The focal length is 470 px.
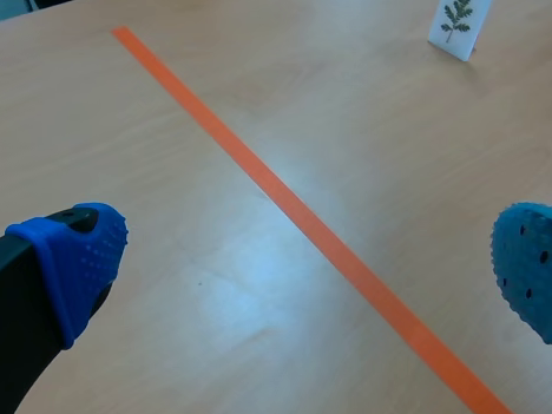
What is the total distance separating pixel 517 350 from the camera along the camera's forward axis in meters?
0.311

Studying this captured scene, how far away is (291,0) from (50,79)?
0.939 feet

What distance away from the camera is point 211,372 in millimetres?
296

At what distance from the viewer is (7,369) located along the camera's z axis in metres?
0.079

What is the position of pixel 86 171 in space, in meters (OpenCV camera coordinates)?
(-0.160, -0.030, 0.389)

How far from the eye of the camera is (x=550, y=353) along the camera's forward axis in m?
0.310

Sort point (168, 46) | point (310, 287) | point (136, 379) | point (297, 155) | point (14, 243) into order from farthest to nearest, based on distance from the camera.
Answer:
point (168, 46), point (297, 155), point (310, 287), point (136, 379), point (14, 243)

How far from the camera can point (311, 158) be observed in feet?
1.326

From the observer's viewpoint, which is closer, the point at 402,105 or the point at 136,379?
the point at 136,379

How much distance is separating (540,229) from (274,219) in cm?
27.9

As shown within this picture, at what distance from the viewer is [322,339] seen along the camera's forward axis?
12.26 inches

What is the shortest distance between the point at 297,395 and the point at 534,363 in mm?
159

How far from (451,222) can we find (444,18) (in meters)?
0.263

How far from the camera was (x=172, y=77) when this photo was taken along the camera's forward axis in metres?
0.463

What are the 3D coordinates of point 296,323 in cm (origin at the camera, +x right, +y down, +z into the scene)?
(1.4, 8.0, 31.7)

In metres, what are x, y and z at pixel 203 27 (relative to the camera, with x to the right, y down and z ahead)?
(-0.080, -0.199, 0.510)

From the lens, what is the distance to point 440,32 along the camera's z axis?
0.509 meters

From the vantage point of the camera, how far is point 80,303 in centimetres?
9.7

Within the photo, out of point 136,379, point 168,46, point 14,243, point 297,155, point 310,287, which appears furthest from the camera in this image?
point 168,46

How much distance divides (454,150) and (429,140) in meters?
0.023

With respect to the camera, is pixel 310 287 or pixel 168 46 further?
pixel 168 46

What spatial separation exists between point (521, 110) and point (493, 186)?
11.4 centimetres
